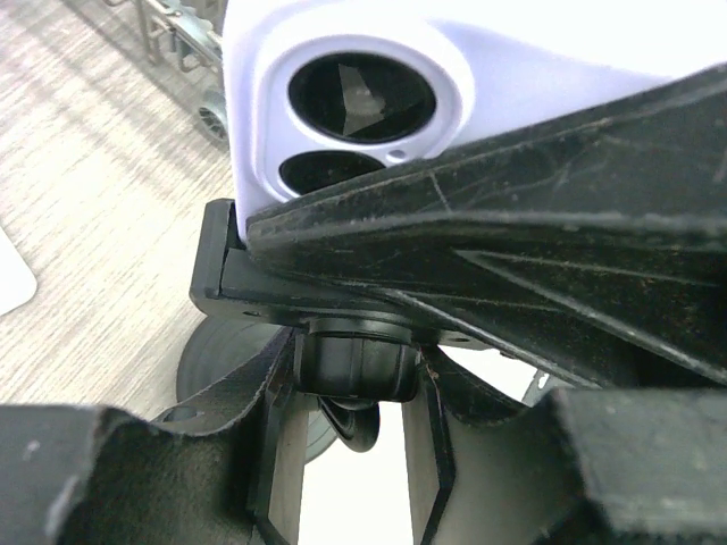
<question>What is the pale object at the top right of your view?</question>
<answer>a pale lavender phone</answer>
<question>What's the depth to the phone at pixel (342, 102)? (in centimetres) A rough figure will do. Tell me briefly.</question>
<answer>Depth: 5 centimeters.</answer>
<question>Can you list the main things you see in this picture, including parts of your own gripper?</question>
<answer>phone, black phone holder, gripper fingers, floor, wheeled metal frame</answer>
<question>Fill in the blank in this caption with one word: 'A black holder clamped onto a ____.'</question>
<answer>phone</answer>
